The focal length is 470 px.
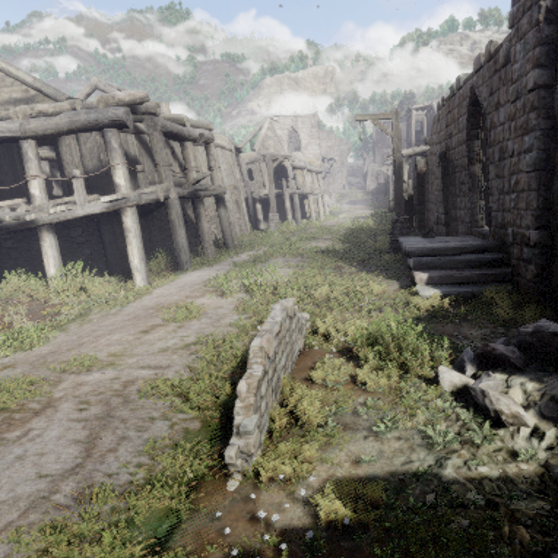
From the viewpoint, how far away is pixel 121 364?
7.55 meters

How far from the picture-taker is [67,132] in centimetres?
1355

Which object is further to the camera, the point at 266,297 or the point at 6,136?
the point at 6,136

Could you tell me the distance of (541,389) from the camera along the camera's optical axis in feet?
16.1

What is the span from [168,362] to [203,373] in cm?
100

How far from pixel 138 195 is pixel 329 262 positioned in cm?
552

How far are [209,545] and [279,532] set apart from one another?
561 mm

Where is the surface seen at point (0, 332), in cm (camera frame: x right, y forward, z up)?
(-544, 1042, -105)

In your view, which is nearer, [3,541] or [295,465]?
[3,541]

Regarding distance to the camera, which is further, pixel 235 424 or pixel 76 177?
pixel 76 177

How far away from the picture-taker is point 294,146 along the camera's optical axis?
6055 cm

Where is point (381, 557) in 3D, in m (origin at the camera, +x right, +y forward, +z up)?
(0.81, 3.56, -2.13)

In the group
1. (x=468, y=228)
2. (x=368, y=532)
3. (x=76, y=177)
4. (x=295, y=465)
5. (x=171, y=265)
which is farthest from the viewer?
(x=171, y=265)

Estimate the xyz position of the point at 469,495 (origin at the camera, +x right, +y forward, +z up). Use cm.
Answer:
(170, 398, -192)

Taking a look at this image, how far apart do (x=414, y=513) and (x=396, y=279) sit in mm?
8155

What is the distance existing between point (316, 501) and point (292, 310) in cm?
311

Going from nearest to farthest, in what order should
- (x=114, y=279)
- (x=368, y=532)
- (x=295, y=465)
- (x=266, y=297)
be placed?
(x=368, y=532)
(x=295, y=465)
(x=266, y=297)
(x=114, y=279)

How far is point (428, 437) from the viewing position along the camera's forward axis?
4.90 m

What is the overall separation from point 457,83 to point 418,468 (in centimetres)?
1270

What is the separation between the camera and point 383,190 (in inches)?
2813

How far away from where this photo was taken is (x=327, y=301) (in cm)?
1012

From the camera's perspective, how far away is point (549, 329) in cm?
543

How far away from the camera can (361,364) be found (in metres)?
6.85
